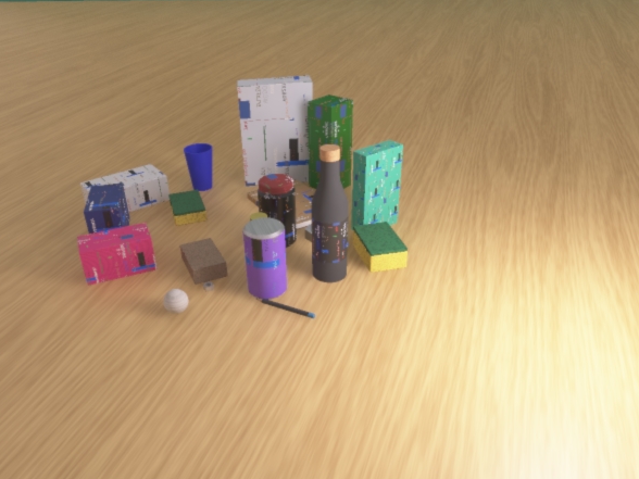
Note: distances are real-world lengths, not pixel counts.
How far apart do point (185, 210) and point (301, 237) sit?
254 millimetres

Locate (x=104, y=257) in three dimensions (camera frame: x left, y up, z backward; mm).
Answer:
(373, -32, -916)

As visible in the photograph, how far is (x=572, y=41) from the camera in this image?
2550mm

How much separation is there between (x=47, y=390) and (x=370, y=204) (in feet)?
2.086

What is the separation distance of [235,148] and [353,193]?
1.853 feet

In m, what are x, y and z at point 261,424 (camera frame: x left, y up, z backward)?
(0.072, -0.229, -0.668)

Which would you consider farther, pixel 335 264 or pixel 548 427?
pixel 335 264

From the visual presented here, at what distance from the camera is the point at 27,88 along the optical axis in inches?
84.77

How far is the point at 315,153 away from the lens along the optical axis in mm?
1217

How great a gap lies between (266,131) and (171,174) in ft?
0.973

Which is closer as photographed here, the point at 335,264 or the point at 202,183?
the point at 335,264

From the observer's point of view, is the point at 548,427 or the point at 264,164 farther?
the point at 264,164

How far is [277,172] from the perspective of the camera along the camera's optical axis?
1274mm

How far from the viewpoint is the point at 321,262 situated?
0.918 metres

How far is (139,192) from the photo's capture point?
1168 mm

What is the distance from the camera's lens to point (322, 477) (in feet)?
1.987

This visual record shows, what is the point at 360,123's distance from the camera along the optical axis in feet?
5.445
